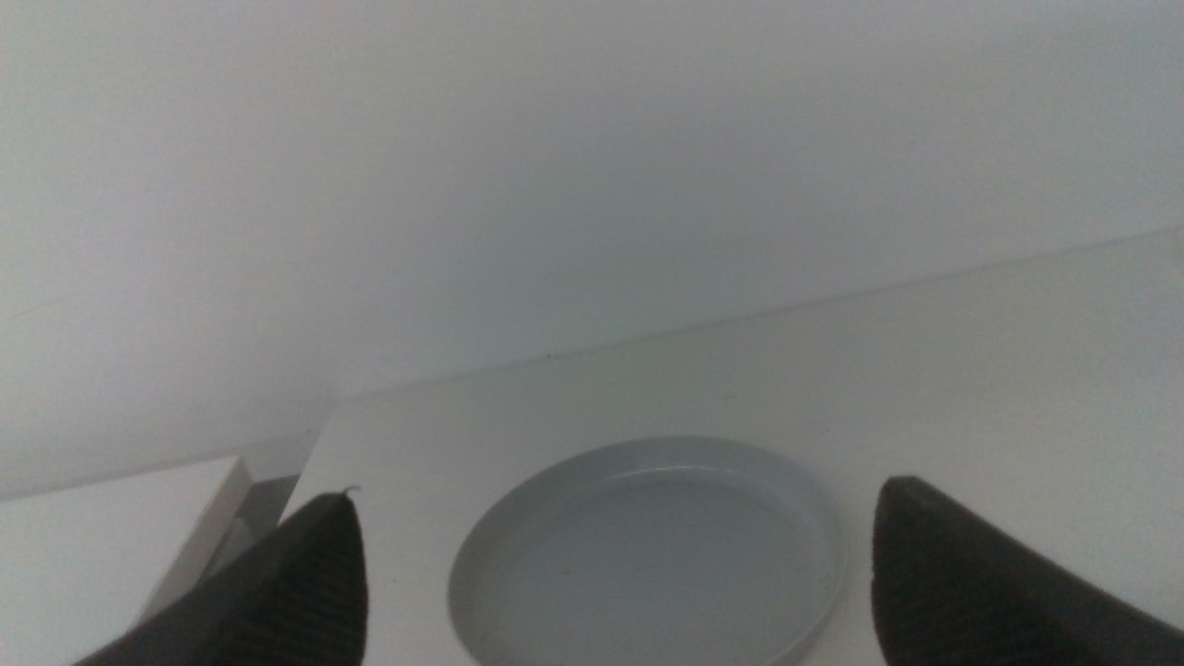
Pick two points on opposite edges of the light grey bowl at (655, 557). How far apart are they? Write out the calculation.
True size ~ 18.9 cm
Edge pixels: (459, 551), (844, 551)
Apparent size = 844 - 459 = 385 px
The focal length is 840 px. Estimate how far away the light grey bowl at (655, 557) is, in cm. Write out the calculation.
Distance from the camera = focal length * true size / apparent size = 840 * 18.9 / 385 = 41.2 cm
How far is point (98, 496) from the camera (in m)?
0.603
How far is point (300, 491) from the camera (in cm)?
55.3
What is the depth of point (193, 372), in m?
0.646
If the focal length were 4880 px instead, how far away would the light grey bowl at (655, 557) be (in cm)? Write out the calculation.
Distance from the camera = focal length * true size / apparent size = 4880 * 18.9 / 385 = 239.6 cm
